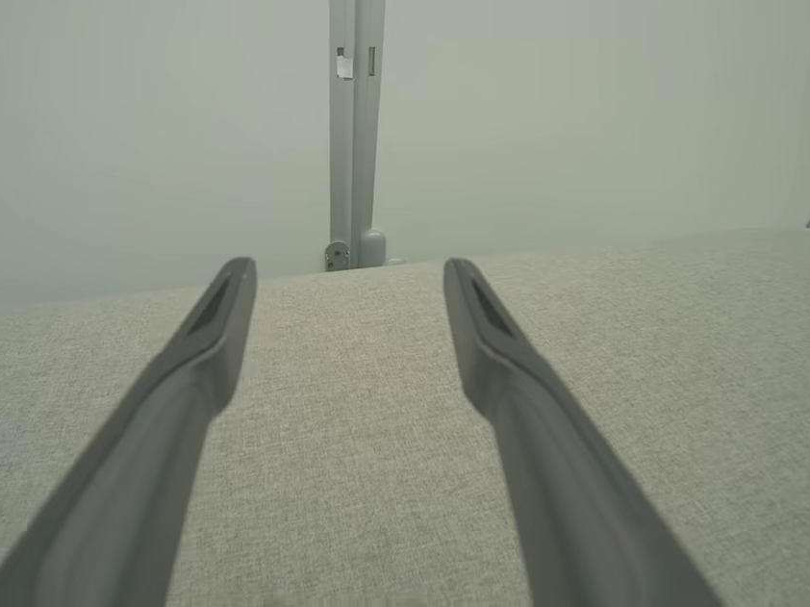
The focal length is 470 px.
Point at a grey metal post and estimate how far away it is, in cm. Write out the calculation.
Pixel: (352, 88)
Opposite edges: (329, 93), (380, 93)
Size in the image = 380 - 329 = 51 px
Actual size ≈ 6.9 cm
Distance from the camera = focal length * actual size / size in the image = 470 * 6.9 / 51 = 63.6 cm
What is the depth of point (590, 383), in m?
0.252
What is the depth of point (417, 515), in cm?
18.7
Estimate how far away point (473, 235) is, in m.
0.754
